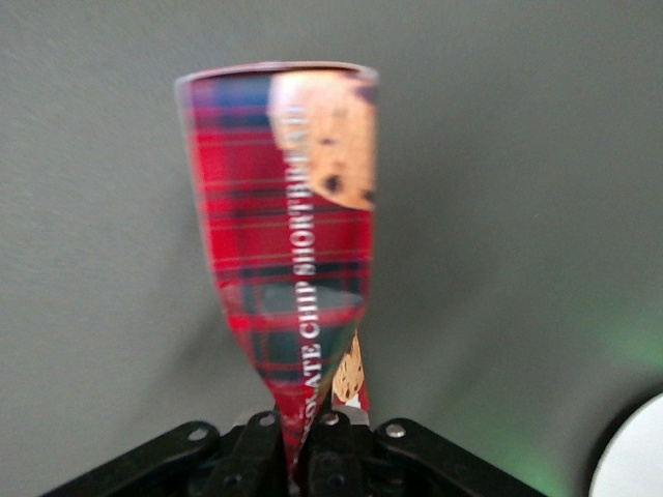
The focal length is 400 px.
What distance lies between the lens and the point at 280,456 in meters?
0.11

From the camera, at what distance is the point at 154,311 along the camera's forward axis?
0.19 m

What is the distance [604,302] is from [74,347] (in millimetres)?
311

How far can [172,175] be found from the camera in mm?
175

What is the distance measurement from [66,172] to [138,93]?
1.71 inches

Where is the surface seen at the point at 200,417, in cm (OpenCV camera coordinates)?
(-6.9, 8.4, 20.5)

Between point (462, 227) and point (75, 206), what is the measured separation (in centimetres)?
18.9

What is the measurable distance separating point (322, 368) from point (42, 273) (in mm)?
136

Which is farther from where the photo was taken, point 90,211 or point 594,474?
point 594,474

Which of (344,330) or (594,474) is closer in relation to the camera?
(344,330)

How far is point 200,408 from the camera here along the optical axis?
8.02 inches

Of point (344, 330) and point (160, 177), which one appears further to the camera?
point (160, 177)

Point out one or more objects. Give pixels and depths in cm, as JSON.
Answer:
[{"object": "red cookie box", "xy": [291, 238], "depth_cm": 10.1}]

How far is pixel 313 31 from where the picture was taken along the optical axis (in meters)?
0.18

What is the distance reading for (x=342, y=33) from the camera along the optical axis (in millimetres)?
181

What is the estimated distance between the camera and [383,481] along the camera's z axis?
0.11m

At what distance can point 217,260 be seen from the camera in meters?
0.10

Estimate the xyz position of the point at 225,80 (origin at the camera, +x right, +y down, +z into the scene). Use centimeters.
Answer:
(-2.5, -4.0, 9.1)
